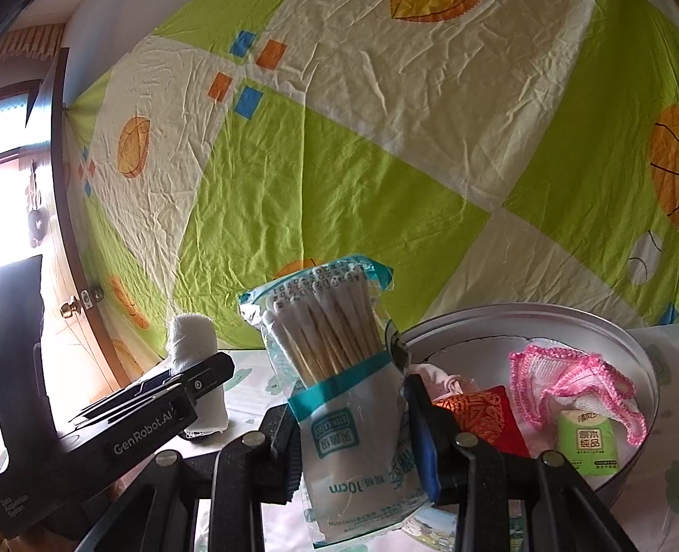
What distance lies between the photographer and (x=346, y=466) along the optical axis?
82 mm

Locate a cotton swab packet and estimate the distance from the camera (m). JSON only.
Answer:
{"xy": [340, 383], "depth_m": 0.092}

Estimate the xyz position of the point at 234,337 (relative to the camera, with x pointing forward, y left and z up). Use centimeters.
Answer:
(50.7, 19.0, -10.8)

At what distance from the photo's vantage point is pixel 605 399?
123 millimetres

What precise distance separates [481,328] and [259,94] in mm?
405

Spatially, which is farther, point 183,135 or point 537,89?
point 183,135

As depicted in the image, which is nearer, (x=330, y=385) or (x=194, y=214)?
(x=330, y=385)

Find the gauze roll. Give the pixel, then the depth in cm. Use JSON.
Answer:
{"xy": [194, 345], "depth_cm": 17.9}

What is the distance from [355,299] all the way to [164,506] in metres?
0.09

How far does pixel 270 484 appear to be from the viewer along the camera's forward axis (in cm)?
6.3

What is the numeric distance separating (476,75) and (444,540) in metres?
0.40

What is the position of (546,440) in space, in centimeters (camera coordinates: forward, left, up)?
(15.5, -15.3, -11.8)

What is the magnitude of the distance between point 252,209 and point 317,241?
0.334 ft

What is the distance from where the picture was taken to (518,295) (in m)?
0.33

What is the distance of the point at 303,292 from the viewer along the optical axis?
0.10 meters

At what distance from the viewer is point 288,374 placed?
0.316ft

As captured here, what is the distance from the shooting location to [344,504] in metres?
0.08

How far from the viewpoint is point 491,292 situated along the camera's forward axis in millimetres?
337
